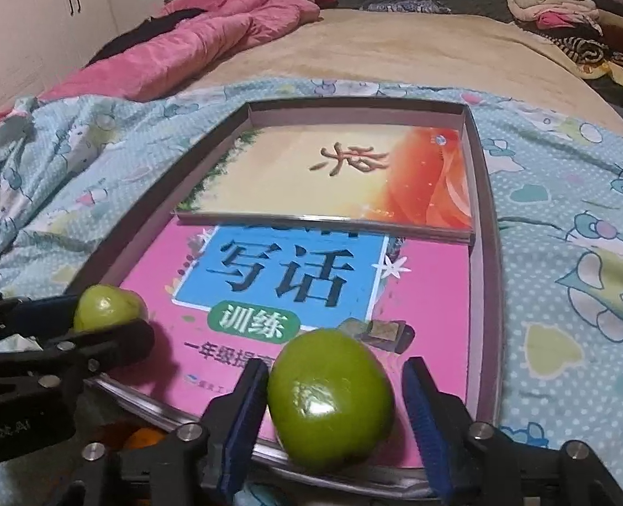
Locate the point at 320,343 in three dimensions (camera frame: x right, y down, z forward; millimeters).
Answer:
(3, 31, 112)

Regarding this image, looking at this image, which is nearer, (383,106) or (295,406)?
(295,406)

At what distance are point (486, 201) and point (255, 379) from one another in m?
0.152

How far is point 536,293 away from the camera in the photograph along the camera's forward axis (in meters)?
0.147

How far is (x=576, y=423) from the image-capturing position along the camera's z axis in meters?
0.098

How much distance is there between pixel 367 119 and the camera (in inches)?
11.57

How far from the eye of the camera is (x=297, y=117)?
316mm

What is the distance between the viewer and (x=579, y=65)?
0.857m

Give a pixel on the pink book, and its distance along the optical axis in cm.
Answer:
[429,300], 15.8 cm

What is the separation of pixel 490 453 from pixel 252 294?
0.464 feet

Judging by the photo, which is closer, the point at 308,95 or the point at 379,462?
the point at 379,462

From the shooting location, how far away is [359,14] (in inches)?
46.98

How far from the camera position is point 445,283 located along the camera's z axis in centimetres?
16.4

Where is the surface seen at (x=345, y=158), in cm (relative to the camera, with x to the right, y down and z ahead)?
(2.5, -7.1, 24.8)

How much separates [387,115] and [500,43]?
666 mm

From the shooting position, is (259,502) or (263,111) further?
(263,111)

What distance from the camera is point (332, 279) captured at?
17.8 cm

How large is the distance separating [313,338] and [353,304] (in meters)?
0.054
